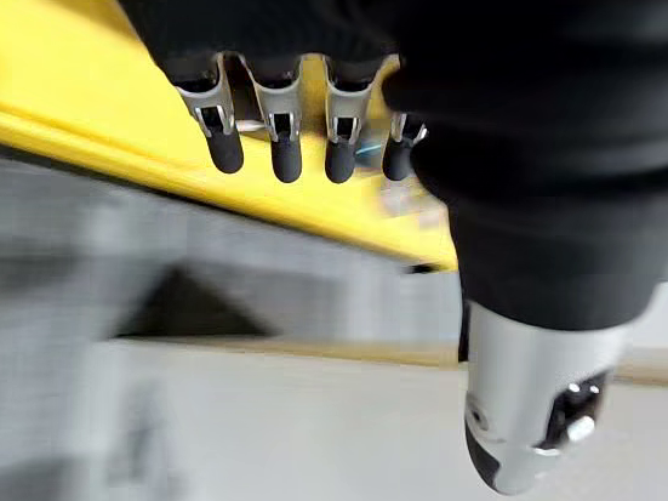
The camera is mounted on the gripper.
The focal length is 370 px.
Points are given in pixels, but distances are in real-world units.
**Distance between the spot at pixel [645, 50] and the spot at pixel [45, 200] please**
67 cm.

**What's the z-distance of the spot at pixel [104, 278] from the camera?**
57 cm.

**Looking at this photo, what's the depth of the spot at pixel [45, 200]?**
53 cm.

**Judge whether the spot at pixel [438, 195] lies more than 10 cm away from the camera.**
No.

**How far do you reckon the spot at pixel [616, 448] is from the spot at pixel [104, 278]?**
64 cm.

